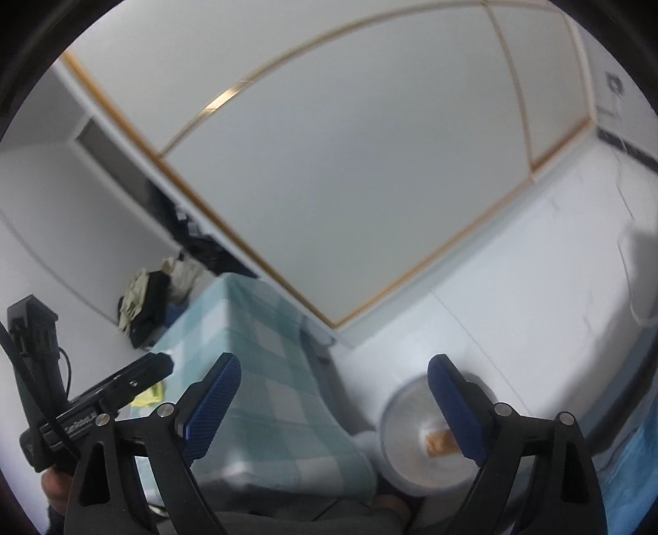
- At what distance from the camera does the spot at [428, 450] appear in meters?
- 0.459m.
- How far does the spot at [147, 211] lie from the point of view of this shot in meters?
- 2.077m.
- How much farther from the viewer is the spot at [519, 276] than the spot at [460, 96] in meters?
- 0.213m.
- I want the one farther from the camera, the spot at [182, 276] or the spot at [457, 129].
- The spot at [182, 276].
